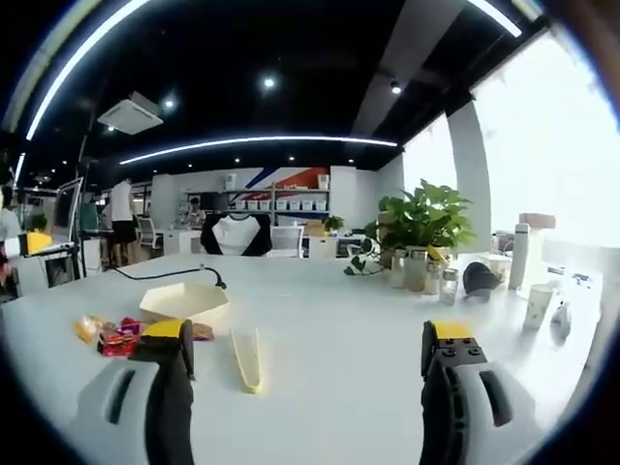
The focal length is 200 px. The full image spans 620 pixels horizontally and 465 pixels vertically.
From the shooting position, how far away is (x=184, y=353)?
0.07 meters

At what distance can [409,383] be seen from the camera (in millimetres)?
179

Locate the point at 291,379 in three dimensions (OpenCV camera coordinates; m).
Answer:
(-0.021, 0.188, 0.208)

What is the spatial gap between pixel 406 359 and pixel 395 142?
4138 mm

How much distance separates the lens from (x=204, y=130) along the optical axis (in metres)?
3.45

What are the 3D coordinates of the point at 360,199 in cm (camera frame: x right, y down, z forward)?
(136.0, -81.7, 504.1)

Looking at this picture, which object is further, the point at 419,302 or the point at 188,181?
the point at 188,181

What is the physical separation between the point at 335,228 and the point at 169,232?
282.3 centimetres

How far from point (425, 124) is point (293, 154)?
11.021ft

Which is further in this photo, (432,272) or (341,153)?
(341,153)

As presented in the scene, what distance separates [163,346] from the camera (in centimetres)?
6.6

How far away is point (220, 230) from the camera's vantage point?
1.23 metres

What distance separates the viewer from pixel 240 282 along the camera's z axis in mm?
627

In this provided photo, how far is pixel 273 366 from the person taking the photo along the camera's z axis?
23.2cm

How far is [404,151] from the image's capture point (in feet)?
12.02

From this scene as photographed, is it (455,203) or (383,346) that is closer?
(383,346)

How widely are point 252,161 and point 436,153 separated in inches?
169.90

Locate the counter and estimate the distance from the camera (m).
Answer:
[339, 339], 0.310 m
